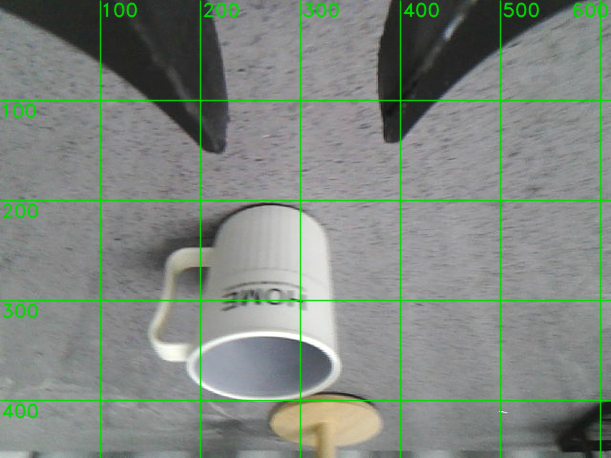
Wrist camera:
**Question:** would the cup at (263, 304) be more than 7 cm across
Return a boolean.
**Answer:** true

